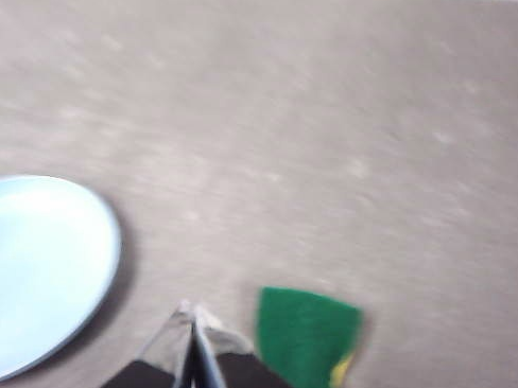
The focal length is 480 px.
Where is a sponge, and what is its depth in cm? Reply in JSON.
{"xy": [307, 331], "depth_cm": 29.8}
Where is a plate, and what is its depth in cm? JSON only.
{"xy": [5, 270], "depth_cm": 40.3}
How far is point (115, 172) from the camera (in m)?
0.47
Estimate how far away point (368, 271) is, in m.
0.36
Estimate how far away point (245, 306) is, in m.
0.36
